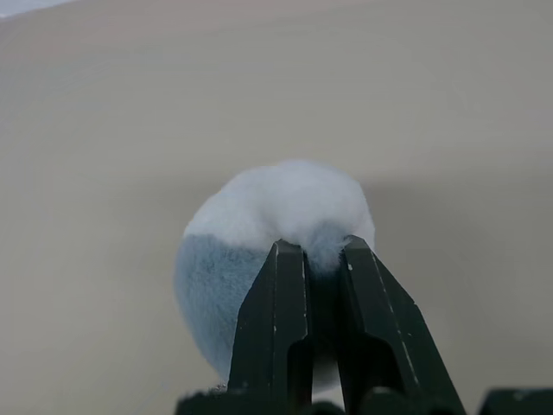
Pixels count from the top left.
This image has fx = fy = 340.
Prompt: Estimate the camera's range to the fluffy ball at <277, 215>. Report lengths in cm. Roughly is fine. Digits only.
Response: 9

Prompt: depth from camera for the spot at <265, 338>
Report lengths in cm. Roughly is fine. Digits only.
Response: 6

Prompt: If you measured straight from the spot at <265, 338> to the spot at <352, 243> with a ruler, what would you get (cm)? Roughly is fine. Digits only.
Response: 3

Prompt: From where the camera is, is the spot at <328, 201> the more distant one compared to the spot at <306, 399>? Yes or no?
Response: Yes

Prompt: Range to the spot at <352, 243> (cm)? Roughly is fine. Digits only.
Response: 8

